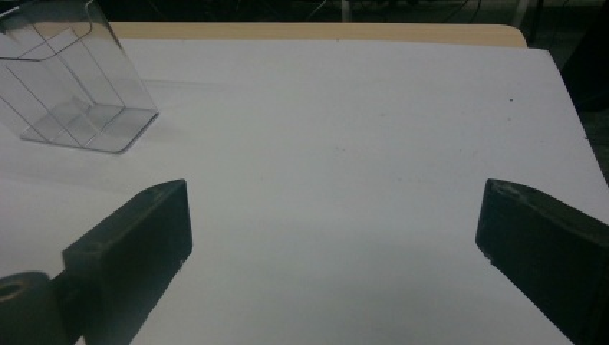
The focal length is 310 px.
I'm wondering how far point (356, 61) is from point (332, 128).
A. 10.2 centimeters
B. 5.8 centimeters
A

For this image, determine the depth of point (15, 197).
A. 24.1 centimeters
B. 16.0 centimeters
A

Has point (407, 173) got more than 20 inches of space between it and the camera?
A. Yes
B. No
B

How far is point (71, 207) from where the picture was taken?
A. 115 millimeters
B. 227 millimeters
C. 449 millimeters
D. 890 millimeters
B

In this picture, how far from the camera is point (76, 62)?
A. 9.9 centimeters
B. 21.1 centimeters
B

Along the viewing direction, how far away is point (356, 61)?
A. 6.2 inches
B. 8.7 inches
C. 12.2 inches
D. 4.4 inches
C

